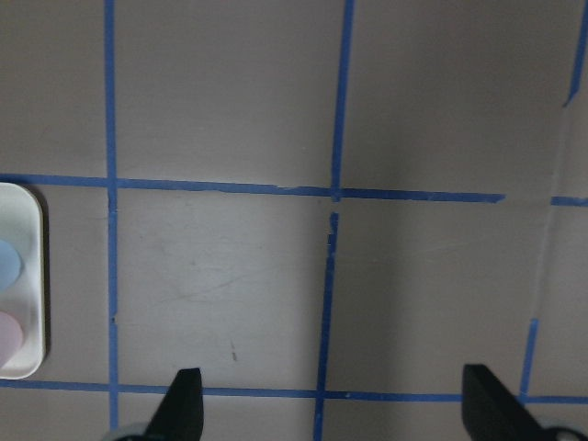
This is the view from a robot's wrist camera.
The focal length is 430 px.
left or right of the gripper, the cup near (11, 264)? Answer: Left
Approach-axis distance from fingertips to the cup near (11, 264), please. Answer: About 29.5 centimeters
